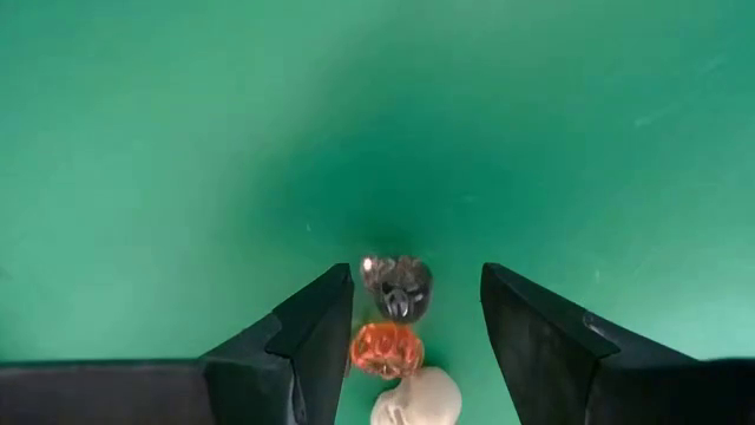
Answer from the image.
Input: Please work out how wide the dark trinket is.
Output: A gripper closing on the dark trinket needs an opening of about 0.8in.
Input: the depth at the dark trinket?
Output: Relative to the camera, the dark trinket sits at a depth of 4.6in.
